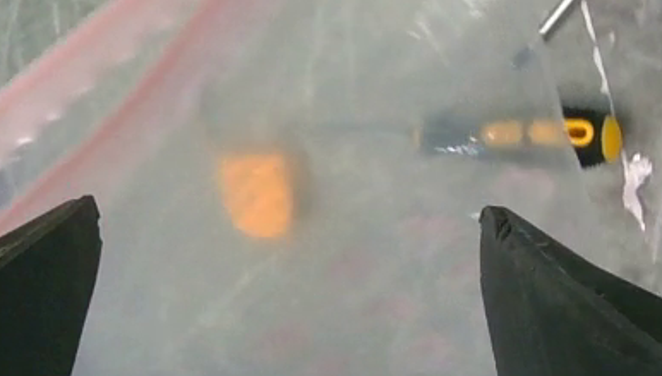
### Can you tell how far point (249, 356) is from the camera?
53.9 cm.

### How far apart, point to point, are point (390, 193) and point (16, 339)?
33.7 cm.

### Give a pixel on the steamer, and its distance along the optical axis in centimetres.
Not found.

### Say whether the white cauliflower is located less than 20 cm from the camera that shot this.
Not found.

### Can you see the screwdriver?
Yes.

